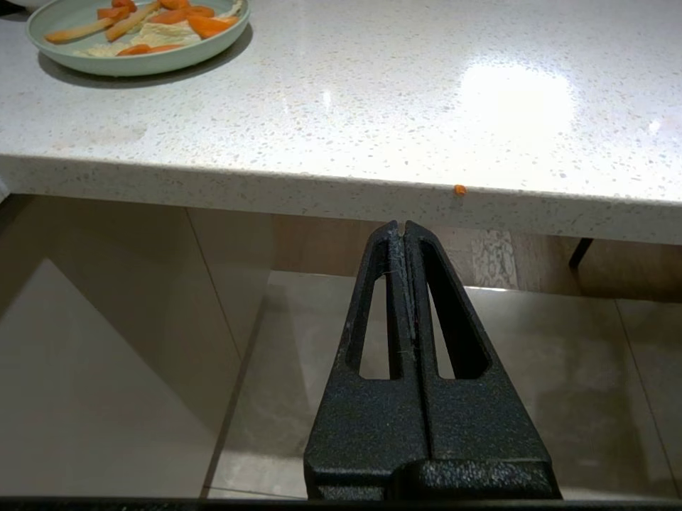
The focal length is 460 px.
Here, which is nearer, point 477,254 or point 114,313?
point 114,313

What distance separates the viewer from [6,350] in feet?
1.304

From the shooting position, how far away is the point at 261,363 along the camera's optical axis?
3.897ft

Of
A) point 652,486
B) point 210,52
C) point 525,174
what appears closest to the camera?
point 525,174

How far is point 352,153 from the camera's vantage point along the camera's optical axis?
321 millimetres

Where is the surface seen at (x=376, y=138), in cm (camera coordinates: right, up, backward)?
(2.6, 8.5, -33.4)

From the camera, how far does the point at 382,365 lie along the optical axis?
3.739ft

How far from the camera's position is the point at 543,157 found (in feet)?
1.037

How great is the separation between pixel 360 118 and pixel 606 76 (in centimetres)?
23.3

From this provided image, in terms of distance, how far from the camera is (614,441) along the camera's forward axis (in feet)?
3.311

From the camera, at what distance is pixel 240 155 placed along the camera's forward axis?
32.2 centimetres

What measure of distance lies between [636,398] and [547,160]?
1049 millimetres

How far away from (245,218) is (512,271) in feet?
2.716

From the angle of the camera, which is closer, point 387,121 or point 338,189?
point 338,189

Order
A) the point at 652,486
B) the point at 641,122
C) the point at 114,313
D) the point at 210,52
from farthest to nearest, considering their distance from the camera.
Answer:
the point at 652,486 → the point at 114,313 → the point at 210,52 → the point at 641,122

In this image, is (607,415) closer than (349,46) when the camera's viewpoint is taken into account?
No

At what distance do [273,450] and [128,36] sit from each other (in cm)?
87.7

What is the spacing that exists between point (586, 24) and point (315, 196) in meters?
0.386

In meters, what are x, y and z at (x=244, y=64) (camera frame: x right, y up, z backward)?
(-0.086, 0.171, -0.419)

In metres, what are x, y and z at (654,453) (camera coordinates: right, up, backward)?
(0.707, -0.446, -0.989)

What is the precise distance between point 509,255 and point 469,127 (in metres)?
1.167

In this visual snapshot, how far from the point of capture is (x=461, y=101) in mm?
370

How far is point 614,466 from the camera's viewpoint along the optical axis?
97.3 centimetres
